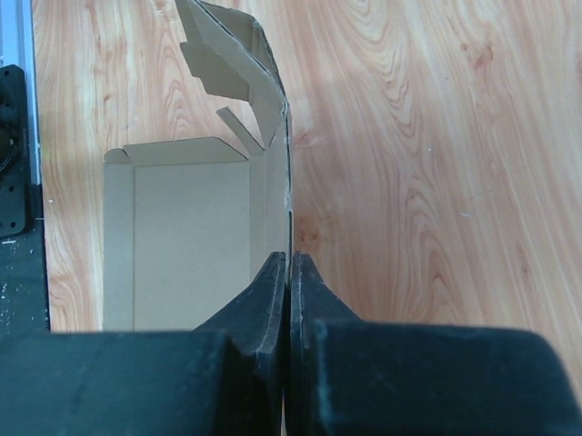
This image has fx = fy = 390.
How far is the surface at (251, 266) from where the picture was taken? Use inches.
Maybe 13.6 in.

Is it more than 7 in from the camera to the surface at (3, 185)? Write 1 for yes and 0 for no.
1

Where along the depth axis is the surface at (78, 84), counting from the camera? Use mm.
Roughly 430 mm from the viewpoint.

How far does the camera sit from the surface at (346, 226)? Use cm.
About 34.8 cm from the camera.

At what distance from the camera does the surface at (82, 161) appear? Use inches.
16.2 in.

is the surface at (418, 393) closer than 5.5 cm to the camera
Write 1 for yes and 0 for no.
1

